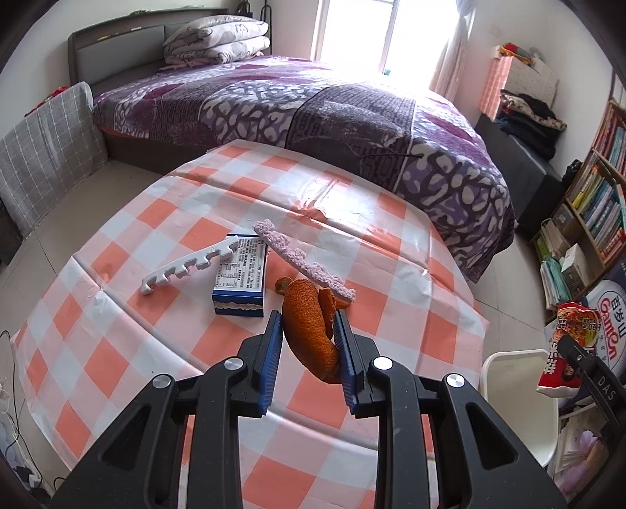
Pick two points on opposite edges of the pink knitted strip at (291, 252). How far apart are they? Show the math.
Real span ~ 14.8 cm
Endpoints: (256, 223), (351, 301)
Span in pixels = sqrt((351 - 256)**2 + (301 - 223)**2) = 123 px
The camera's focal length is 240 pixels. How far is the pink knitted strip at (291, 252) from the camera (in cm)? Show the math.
Distance from the camera = focal length * real span / span in pixels = 240 * 14.8 / 123 = 28.9 cm
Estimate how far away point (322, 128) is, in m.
0.46
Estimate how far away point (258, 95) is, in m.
0.51
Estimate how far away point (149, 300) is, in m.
0.24
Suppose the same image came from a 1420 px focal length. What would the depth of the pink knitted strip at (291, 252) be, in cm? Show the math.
Distance from the camera = focal length * real span / span in pixels = 1420 * 14.8 / 123 = 170.9 cm
